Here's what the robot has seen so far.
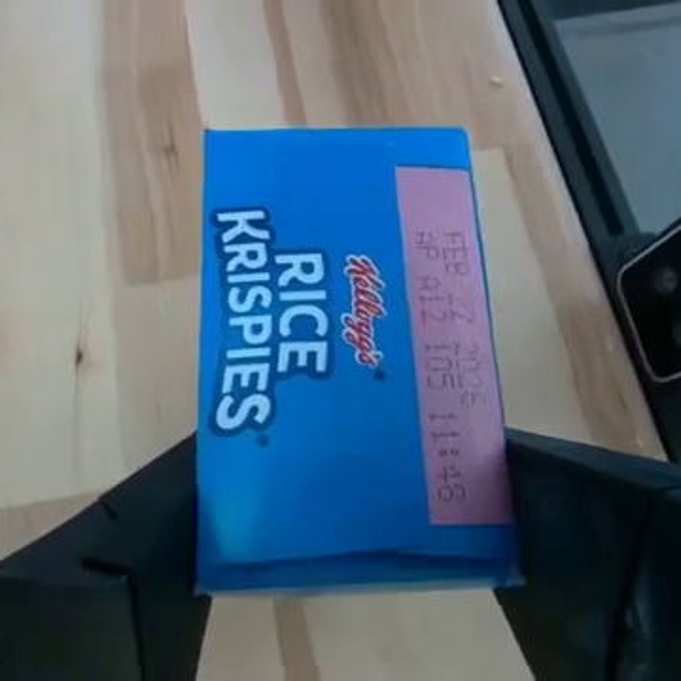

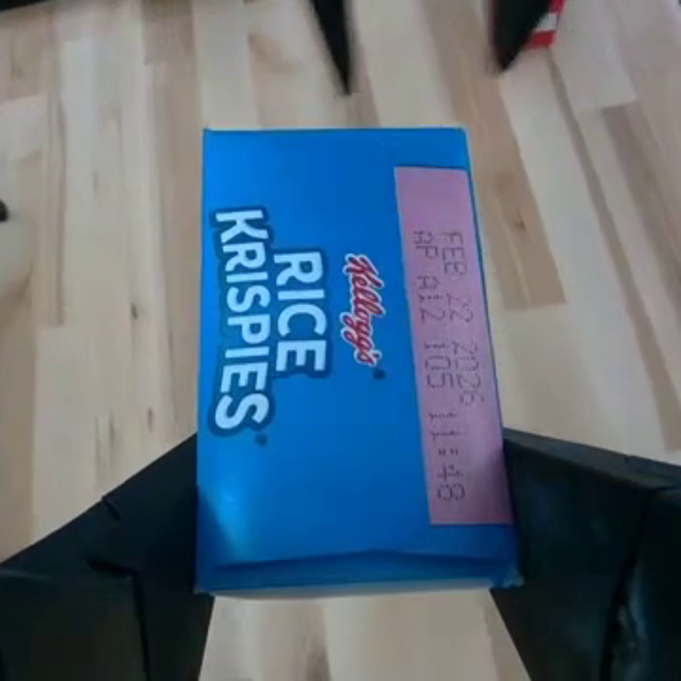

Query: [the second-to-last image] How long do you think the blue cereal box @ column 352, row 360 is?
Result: 0.070 m.
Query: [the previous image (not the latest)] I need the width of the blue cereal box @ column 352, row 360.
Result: 0.042 m.
